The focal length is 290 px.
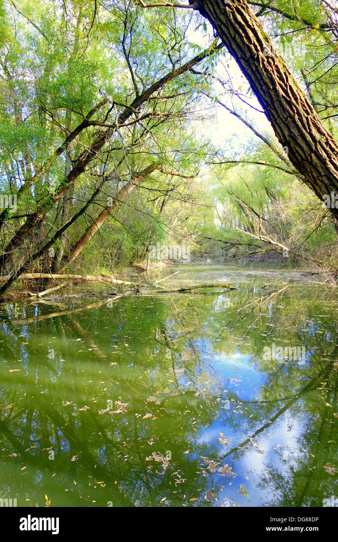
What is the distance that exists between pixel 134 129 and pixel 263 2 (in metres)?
3.67

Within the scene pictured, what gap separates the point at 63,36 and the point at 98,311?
7165mm

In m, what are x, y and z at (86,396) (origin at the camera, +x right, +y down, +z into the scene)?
(-1.13, 1.71, 3.90)

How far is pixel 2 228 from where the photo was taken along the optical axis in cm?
818

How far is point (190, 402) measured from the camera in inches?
147

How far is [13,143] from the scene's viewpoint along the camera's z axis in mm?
5438

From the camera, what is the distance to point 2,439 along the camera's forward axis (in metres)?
3.17

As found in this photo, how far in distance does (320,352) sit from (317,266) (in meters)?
7.73

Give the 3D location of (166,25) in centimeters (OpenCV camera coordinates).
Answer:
(-4, -479, 559)

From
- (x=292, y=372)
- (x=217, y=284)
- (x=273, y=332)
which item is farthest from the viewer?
(x=217, y=284)

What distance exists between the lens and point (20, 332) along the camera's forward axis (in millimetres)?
6637

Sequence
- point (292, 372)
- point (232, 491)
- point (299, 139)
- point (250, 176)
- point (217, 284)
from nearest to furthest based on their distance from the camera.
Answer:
point (299, 139), point (232, 491), point (292, 372), point (217, 284), point (250, 176)

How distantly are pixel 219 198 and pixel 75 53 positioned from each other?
29.2 metres

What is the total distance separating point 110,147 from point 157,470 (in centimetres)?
475

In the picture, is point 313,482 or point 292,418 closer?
point 313,482

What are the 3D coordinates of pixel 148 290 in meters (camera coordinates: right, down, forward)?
(-0.81, 0.78, 11.60)

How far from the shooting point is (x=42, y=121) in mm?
6910

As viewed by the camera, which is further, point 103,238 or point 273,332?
point 103,238

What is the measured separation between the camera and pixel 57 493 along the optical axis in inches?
96.8

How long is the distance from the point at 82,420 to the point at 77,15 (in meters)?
10.8

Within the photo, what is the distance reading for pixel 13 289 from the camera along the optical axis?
374 inches

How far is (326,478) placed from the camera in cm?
251

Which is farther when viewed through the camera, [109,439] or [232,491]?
[109,439]
